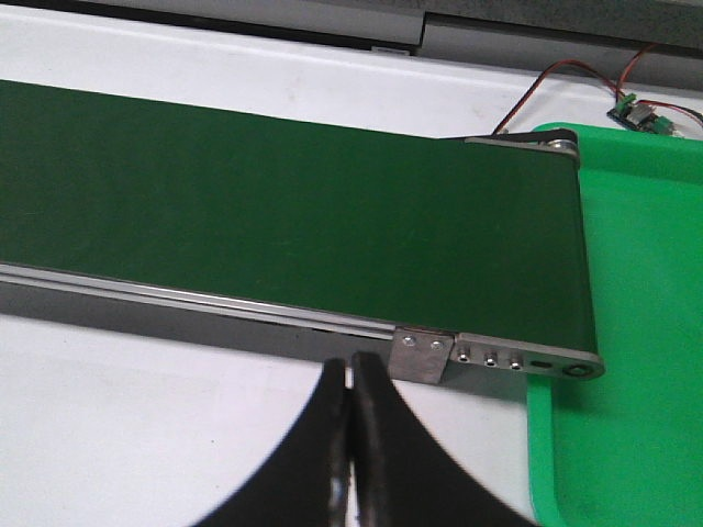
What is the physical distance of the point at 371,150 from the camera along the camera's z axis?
1.214ft

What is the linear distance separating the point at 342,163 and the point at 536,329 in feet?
0.532

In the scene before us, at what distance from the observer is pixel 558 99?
0.511 meters

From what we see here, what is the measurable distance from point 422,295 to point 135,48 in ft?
1.321

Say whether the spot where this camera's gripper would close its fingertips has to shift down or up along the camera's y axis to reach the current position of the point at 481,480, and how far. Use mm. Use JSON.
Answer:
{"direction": "down", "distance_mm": 102}

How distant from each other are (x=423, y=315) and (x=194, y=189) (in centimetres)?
16.3

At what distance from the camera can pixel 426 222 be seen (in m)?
0.337

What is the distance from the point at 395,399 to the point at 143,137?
326 millimetres

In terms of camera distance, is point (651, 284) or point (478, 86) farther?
point (478, 86)

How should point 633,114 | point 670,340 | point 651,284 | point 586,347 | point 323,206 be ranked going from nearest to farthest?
point 586,347
point 323,206
point 670,340
point 651,284
point 633,114

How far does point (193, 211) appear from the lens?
1.093 ft

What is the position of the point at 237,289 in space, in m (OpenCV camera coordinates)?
(-0.062, 0.022, 0.304)

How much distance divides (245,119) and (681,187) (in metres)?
0.356

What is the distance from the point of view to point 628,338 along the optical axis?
36.9 centimetres

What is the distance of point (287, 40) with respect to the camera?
1.822 ft

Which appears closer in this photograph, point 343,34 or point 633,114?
point 633,114

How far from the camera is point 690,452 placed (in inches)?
12.83

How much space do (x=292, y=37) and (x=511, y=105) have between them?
230 mm

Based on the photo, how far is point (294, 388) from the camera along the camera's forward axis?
1.130 feet

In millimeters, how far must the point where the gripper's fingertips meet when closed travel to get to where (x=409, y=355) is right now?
204

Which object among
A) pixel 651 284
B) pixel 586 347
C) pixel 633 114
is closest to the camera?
pixel 586 347

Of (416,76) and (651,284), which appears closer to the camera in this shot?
(651,284)

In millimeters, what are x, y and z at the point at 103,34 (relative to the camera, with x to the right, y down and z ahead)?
(-242, -215, 542)

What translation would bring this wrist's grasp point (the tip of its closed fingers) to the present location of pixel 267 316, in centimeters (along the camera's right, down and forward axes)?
(-4.8, 0.5, 18.8)

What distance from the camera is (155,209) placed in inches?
13.09

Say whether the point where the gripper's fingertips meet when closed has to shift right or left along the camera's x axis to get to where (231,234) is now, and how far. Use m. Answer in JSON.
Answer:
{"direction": "left", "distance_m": 0.073}

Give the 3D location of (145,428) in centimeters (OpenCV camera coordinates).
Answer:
(-12.1, 10.7, 32.6)
